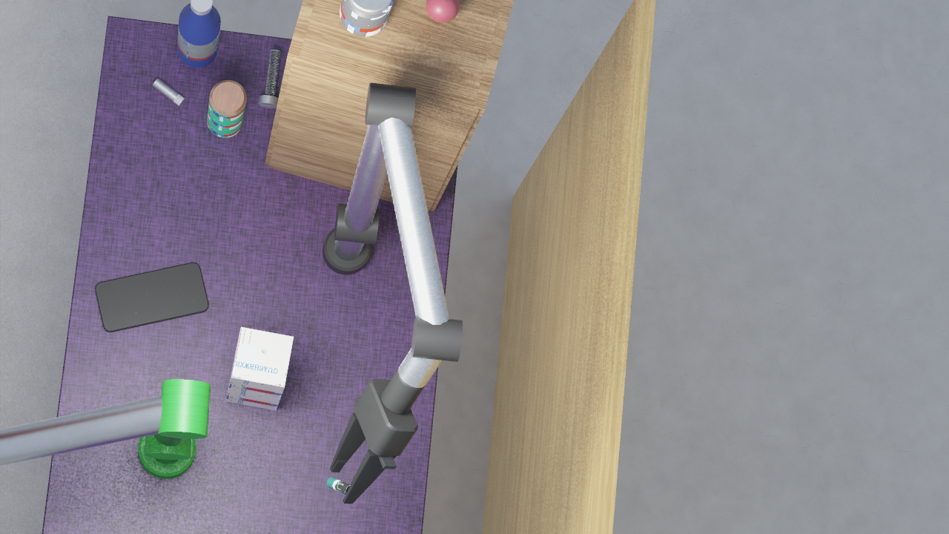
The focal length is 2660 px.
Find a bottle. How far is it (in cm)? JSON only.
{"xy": [198, 33], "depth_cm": 379.2}
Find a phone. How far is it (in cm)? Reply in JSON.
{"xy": [151, 297], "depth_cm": 385.4}
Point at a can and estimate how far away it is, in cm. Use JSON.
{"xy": [226, 108], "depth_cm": 379.6}
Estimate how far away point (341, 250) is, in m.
3.827
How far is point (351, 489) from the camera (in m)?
3.429
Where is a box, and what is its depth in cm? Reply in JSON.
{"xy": [259, 368], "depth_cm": 364.7}
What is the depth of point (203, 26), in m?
3.778
